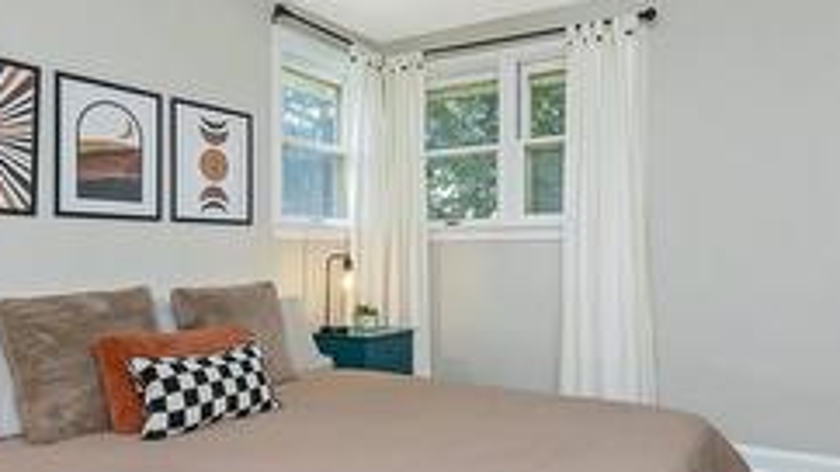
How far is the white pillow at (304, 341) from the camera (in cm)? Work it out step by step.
Edges: (281, 297), (317, 371)
True size ≈ 38.7 cm
Size in pixels = √((317 - 281)² + (371 - 297)²) = 82 px
Focal length ≈ 690 px
Distance = focal length · true size / size in pixels = 690 · 38.7 / 82 = 325.6 cm
